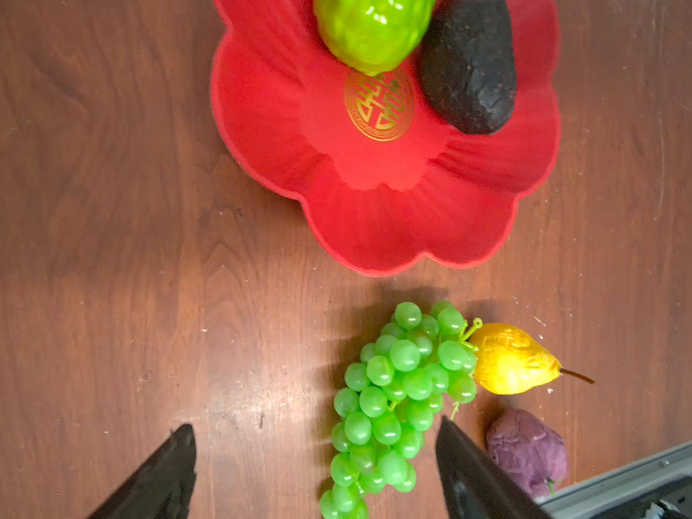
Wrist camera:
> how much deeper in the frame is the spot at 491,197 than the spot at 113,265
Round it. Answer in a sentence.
The distance from the camera to the spot at 491,197 minus the distance to the spot at 113,265 comes out to 6 centimetres.
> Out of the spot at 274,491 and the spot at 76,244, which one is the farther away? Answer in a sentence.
Comparing the spot at 76,244 and the spot at 274,491, the more distant object is the spot at 274,491.
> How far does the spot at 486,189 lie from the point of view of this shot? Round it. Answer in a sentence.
Looking through the camera, the spot at 486,189 is about 23 centimetres away.
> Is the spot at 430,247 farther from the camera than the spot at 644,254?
Nope
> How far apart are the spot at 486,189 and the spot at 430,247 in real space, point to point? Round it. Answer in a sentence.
Measured in 3D, the distance from the spot at 486,189 to the spot at 430,247 is 7 centimetres.
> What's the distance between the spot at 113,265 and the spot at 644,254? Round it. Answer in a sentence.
distance from the spot at 113,265 to the spot at 644,254 is roughly 52 centimetres
